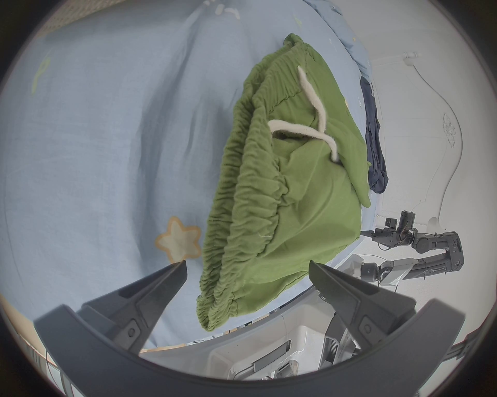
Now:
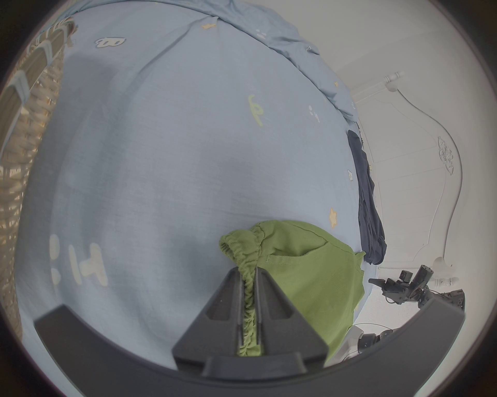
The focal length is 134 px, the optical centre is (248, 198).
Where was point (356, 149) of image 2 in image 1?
[366, 92]
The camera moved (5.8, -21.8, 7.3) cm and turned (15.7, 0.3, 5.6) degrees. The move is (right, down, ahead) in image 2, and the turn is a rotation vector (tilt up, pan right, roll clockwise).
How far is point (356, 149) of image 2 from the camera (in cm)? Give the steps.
Same point in image 1: (366, 92)
Lens distortion: too large to triangulate
Depth ≈ 42.8 cm
